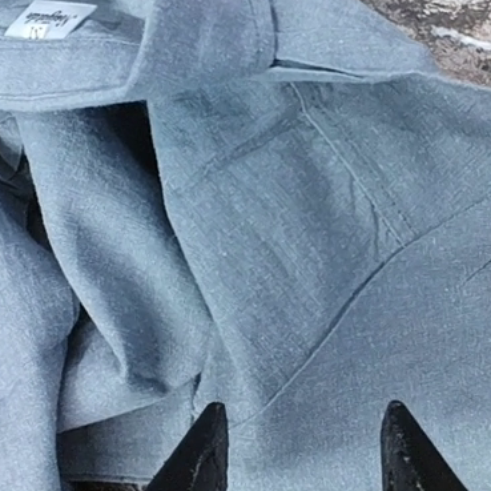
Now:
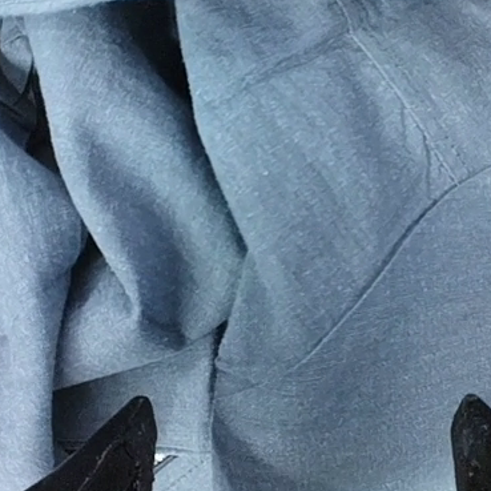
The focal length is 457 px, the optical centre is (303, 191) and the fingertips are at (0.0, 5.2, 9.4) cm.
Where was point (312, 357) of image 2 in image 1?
[267, 408]
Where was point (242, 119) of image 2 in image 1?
[204, 205]
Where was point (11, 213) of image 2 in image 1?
[12, 293]
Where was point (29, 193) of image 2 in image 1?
[26, 276]
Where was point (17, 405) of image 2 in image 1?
[27, 456]
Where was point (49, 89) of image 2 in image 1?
[39, 178]
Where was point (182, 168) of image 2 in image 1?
[157, 246]
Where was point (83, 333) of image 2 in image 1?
[80, 386]
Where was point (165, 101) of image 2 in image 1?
[139, 186]
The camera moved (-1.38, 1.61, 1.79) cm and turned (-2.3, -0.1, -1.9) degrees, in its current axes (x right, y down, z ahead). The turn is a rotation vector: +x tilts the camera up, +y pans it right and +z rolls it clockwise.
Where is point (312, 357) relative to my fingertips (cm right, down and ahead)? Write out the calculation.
Same point in image 1: (267, 408)
Lens distortion: too large to triangulate
Estimated depth ~ 13.5 cm
Right of the camera ~ 0.3 cm
Down from the camera ~ 5.1 cm
From the fingertips = (right, down, depth) - fingertips = (0.3, 5.1, 13.5) - (0.0, 5.2, 9.4) = (0.3, -0.1, 4.1) cm
Is that point where the fingertips would close? no
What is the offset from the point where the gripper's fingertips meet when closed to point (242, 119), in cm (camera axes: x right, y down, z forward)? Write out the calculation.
Same point in image 1: (204, 205)
Lens distortion: small
Corrected for the turn = (204, 205) rotated by (2.3, 0.1, 1.9) degrees = (205, 183)
Disparity in y = 183 - 119 = 64 px
Pixels from centre = 183 - 191 = -8 px
Depth = (focal length * move down - pixels from centre * move ahead) / disparity = (457 * 1.61 - (-8) * 1.79) / 64 = (735.77 - (-14.32)) / 64 = 750.09 / 64 = 11.7 cm
Right of the camera = (x - centre x) * depth / focal length = (242 - 303) * 11.7 / 457 = -1.6 cm
Down from the camera = (y - centre y) * depth / focal length = (119 - 191) * 11.7 / 457 = -1.8 cm
From the fingertips = (right, down, depth) - fingertips = (-1.6, -1.8, 11.7) - (0.0, 5.2, 9.4) = (-1.6, -7.0, 2.3) cm
Is that point where the fingertips would close? no
